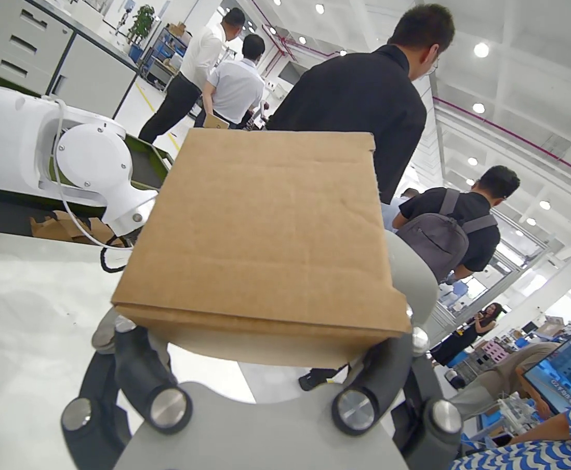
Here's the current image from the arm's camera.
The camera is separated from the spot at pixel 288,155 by 10 cm.
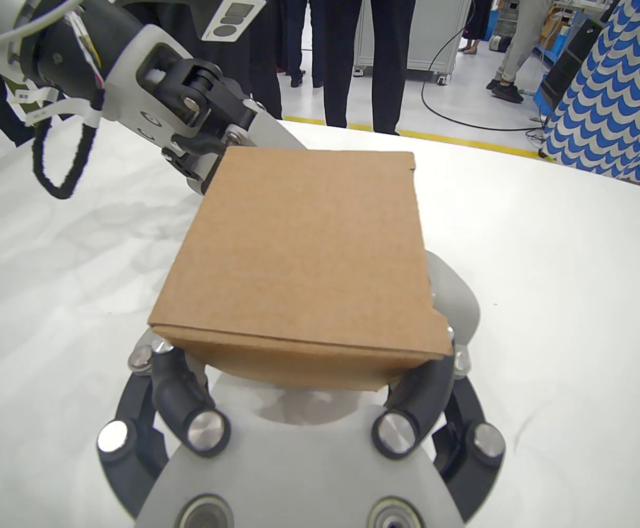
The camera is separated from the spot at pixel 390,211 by 9 cm.
